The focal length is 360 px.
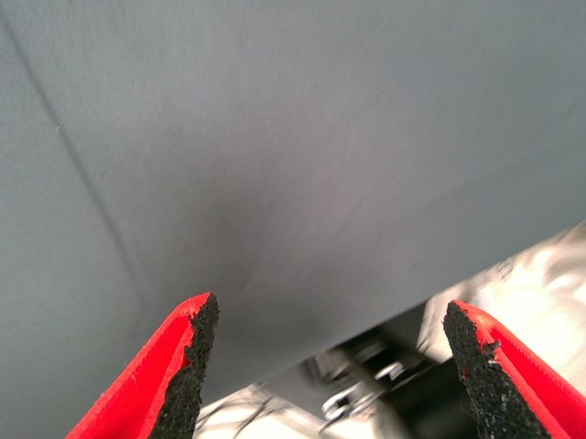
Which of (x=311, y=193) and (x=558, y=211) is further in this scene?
(x=558, y=211)

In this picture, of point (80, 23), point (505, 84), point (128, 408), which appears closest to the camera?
point (128, 408)

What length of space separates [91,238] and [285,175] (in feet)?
0.293

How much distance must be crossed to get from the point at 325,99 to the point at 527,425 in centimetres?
14.5

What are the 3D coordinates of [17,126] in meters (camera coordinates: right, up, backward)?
(-0.108, 0.037, -0.135)

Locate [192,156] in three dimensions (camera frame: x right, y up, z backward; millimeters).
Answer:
(-47, 29, -156)

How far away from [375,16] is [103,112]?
0.130 m

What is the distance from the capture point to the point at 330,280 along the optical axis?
188 mm

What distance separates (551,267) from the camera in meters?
1.166

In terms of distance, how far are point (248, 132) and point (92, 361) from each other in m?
0.127

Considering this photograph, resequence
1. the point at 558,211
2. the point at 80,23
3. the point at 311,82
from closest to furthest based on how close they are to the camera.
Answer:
1. the point at 80,23
2. the point at 311,82
3. the point at 558,211

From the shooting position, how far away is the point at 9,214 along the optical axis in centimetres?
14.0

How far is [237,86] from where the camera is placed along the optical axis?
0.156 meters

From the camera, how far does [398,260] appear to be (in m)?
0.199

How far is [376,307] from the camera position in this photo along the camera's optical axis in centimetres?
20.0

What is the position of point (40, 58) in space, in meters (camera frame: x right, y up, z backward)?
(-0.097, 0.062, -0.133)

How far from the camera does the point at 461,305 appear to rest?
0.091 metres

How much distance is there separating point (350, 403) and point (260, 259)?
0.883 meters

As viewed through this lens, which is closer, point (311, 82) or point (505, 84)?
point (311, 82)

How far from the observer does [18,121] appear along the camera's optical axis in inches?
5.30

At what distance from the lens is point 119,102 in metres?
0.143

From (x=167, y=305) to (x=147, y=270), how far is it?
0.019 m
